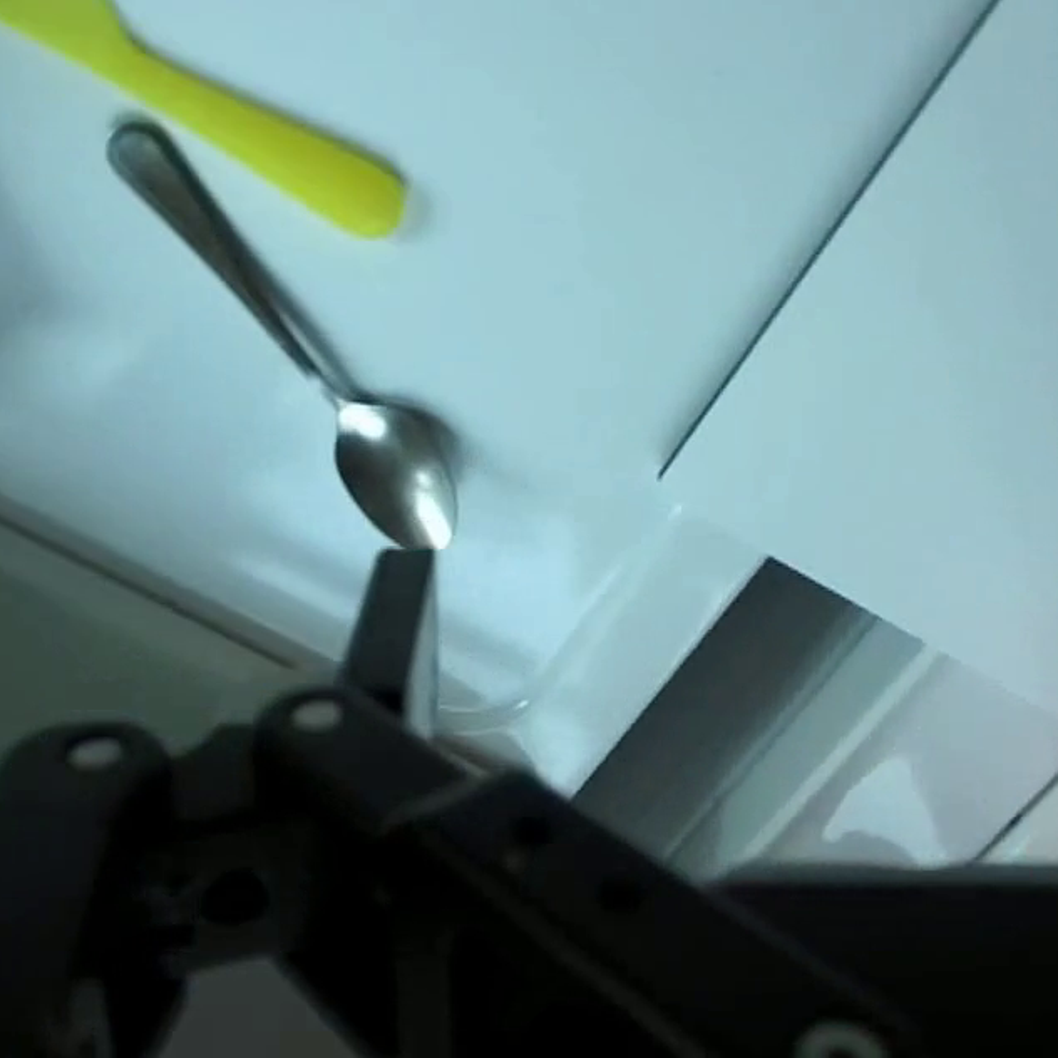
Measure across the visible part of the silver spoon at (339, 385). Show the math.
Actual size ≈ 16.3 cm
Edge pixels: (149, 122), (451, 540)
Size in pixels = sqrt((451 - 149)^2 + (540 - 122)^2) = 516 px
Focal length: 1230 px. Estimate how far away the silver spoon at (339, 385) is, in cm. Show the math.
Distance = focal length * actual size / size in pixels = 1230 * 16.3 / 516 = 38.9 cm
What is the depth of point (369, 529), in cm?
43.2
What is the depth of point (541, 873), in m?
0.087
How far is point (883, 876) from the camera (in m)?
0.097
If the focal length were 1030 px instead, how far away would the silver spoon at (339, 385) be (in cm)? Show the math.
Distance = focal length * actual size / size in pixels = 1030 * 16.3 / 516 = 32.5 cm
